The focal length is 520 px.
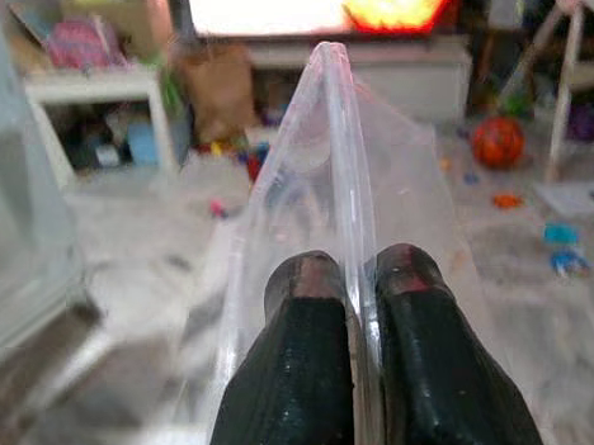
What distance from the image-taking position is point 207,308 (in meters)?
1.267

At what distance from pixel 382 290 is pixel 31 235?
37.94 inches

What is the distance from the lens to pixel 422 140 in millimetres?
172

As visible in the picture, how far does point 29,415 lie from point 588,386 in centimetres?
113.4

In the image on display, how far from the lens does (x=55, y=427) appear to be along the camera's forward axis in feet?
3.284

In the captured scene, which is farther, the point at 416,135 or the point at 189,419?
the point at 189,419

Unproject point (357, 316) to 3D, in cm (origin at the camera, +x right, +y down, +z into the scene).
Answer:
(0.9, 1.5, 7.9)

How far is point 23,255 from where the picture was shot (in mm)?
908

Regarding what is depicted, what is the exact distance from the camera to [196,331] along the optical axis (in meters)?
1.203

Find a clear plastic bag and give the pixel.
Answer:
[335,145]

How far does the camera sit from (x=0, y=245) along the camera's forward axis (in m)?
0.888

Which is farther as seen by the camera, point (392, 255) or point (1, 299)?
point (1, 299)

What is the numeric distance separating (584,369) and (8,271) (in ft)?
3.727

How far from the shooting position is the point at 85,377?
1105mm

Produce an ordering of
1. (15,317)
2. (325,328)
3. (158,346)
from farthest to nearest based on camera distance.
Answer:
(158,346)
(15,317)
(325,328)

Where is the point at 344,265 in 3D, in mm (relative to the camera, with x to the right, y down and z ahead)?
(8, 7, 89)

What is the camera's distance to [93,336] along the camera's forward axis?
3.956 ft

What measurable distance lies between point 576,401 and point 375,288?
3.650 ft
